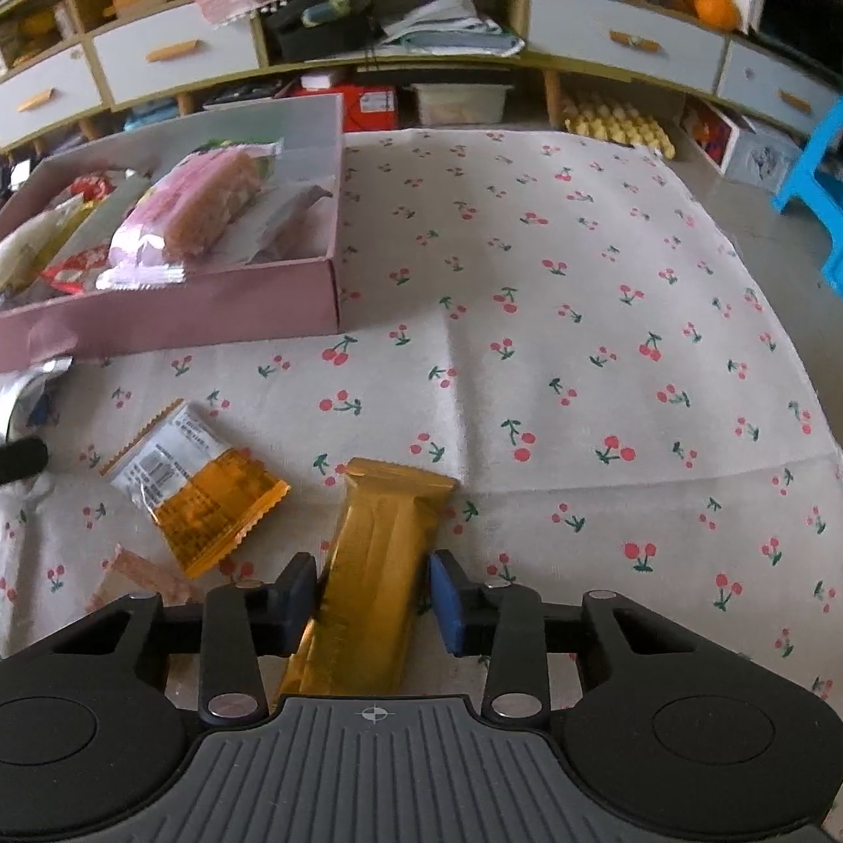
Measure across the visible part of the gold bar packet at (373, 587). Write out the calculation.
True size ~ 2.7 cm
Edges: (326, 574), (420, 601)
Size in the image = sqrt((420 - 326)**2 + (601 - 574)**2) = 98 px
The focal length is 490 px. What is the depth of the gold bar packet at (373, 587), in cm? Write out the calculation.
Depth = focal length * true size / size in the image = 490 * 2.7 / 98 = 13.5 cm
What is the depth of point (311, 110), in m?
0.28
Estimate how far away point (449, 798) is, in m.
0.04
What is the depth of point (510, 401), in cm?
19.5
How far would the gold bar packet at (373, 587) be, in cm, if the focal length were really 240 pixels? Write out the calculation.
Depth = focal length * true size / size in the image = 240 * 2.7 / 98 = 6.6 cm
